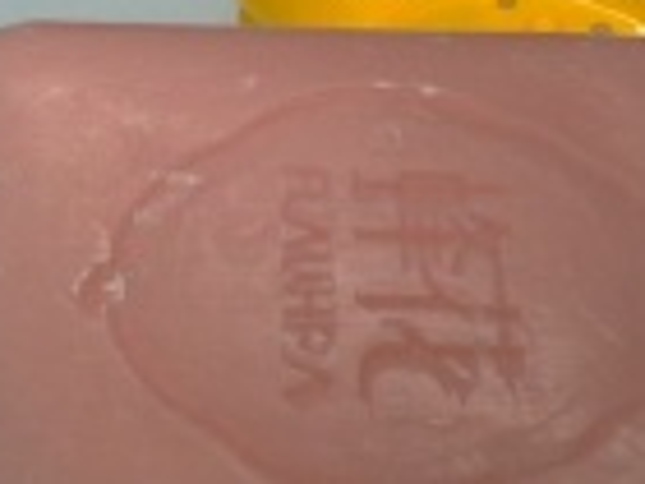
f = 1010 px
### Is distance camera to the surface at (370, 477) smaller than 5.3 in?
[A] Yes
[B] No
A

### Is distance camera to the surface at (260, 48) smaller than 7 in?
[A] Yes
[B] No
A

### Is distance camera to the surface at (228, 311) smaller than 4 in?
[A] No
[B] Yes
B

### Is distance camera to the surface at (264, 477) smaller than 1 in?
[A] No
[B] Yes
A

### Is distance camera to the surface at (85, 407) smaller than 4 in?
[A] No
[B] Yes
B

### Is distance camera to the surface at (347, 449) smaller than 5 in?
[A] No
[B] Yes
B

